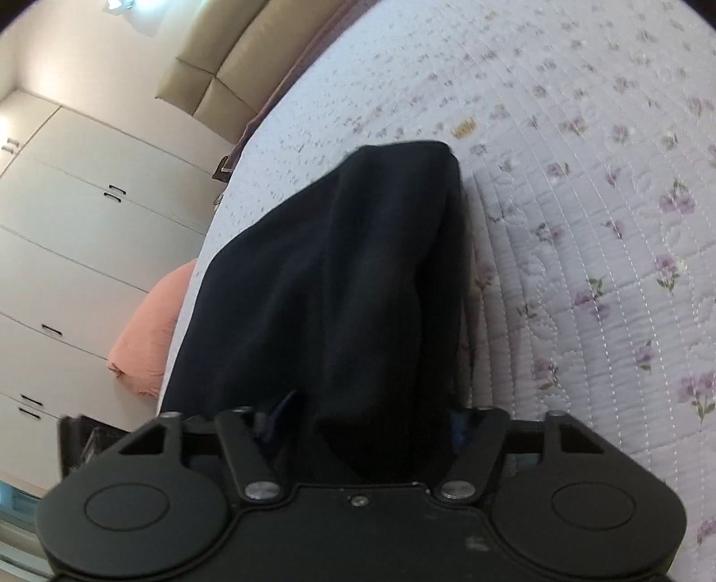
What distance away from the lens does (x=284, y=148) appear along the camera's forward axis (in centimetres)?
67.2

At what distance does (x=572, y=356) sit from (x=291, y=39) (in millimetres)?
1466

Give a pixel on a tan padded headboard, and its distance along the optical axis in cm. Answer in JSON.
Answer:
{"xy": [224, 76], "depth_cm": 114.8}

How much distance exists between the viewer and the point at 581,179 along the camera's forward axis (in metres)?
0.134

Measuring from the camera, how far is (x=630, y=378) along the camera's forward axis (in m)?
0.094

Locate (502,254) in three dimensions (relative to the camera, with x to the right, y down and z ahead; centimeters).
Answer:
(7.3, -3.1, 16.2)

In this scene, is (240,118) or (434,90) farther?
(240,118)

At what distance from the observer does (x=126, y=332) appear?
1114 millimetres

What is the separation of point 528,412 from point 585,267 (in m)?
0.069

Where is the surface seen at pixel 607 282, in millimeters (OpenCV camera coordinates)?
(104, -13, 113)

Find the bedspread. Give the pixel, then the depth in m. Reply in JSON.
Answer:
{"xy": [604, 224], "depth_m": 0.119}

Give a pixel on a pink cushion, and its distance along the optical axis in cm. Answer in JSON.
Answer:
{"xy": [148, 331], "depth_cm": 109.5}

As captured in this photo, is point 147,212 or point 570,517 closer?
point 570,517

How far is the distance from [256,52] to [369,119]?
1.197 metres

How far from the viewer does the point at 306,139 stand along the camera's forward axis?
0.553 meters

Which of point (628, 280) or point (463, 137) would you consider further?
point (463, 137)

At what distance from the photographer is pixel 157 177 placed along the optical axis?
1.675m

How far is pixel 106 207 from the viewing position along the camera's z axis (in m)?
1.392

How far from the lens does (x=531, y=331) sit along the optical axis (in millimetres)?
136

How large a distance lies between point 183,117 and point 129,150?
1.438 ft
